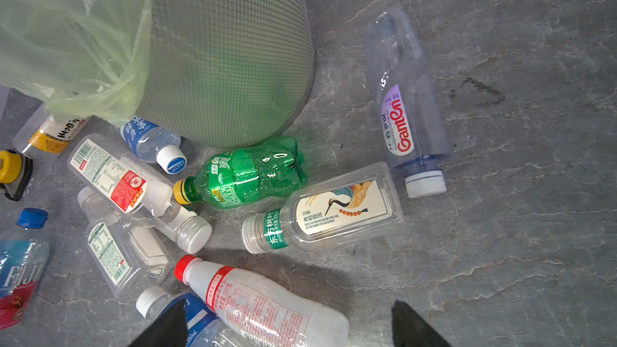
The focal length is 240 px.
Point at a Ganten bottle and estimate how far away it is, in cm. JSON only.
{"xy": [405, 96], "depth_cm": 22.4}
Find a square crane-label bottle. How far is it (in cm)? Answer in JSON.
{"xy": [331, 210], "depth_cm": 21.3}
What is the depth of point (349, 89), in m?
0.296
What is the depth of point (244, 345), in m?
0.247
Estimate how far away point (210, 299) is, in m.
0.251
